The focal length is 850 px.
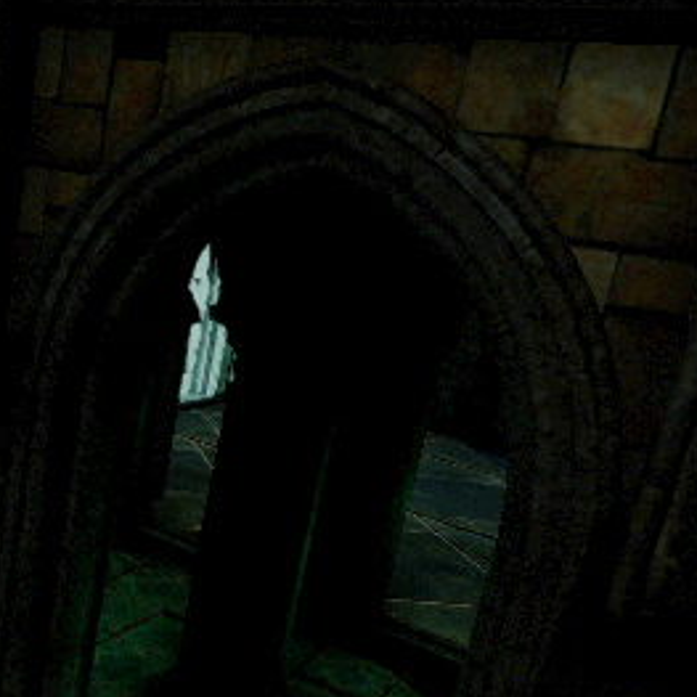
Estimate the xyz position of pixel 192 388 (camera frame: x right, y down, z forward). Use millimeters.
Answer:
(-3534, 924, 18457)

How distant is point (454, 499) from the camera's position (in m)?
14.9

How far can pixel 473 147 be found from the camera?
3.03 metres

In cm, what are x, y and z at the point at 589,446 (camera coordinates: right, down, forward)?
(74, 34, 298)

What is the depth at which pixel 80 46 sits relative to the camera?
11.9ft

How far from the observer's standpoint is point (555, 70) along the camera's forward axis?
294cm

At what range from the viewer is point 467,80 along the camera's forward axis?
304cm

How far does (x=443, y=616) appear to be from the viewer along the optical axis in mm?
9925

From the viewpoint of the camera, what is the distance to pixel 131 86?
3.54 meters

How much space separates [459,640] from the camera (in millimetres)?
9403

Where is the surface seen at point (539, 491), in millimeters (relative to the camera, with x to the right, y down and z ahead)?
(609, 503, 3056)

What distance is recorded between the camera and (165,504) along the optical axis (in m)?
11.4
